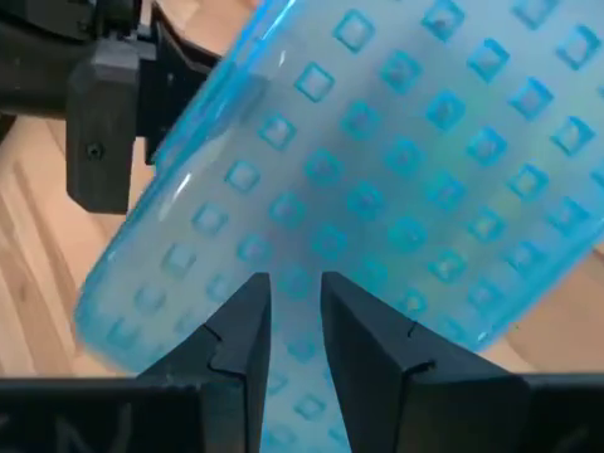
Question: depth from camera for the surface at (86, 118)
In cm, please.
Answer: Depth: 12.3 centimetres.

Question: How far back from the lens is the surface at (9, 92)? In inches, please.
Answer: Around 6.4 inches.

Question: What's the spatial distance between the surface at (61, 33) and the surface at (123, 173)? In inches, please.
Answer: 2.8 inches

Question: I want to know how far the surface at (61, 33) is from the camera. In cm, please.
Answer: I'd estimate 15.4 centimetres.

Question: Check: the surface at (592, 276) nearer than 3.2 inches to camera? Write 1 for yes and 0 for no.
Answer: 0

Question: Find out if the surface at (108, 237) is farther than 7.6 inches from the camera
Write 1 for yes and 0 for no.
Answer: 1

